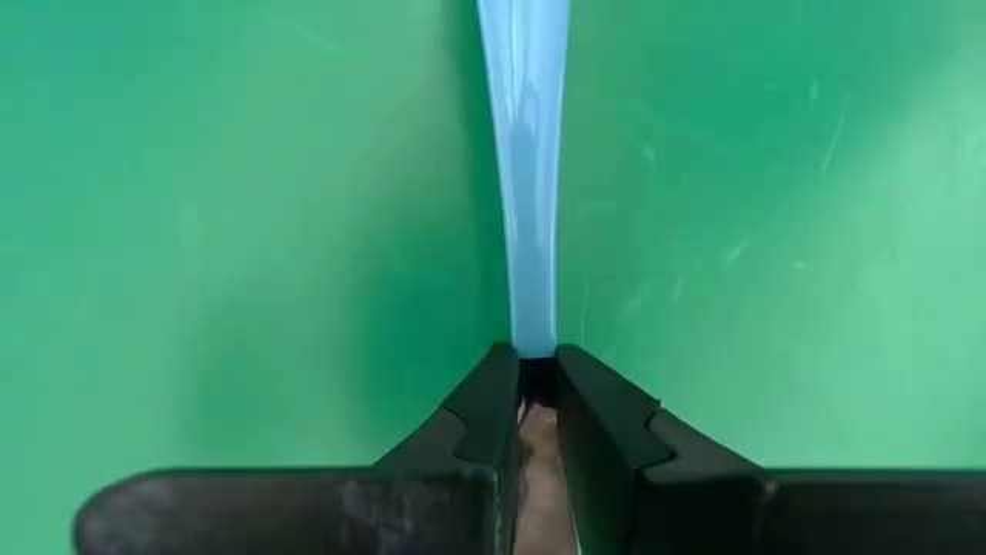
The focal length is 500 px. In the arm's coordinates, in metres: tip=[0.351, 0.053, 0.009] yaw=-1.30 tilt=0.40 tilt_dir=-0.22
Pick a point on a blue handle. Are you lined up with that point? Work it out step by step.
Blue handle: pixel (536, 343)
Spot straight below the gripper: (528, 360)
Error right in the picture ≈ 0.000 m
Error up in the picture ≈ 0.006 m
Picture right, in the arm's axes = (cos(yaw), sin(yaw)) = (cos(-1.30), sin(-1.30)) = (0.267, -0.964)
Picture up, in the arm's axes = (-sin(yaw), cos(yaw)) = (0.964, 0.267)
Move = error right × picture right + error up × picture up = 0.000 × (0.267, -0.964) + 0.006 × (0.964, 0.267) = (0.006, 0.002) m
Target = tip + move = (0.351, 0.053) + (0.006, 0.002) = (0.357, 0.055) m
Length of the move = √(0.006² + 0.002²) = 0.006 m
Lined up (within 0.02 m)? 0.006 < 0.02, so yes
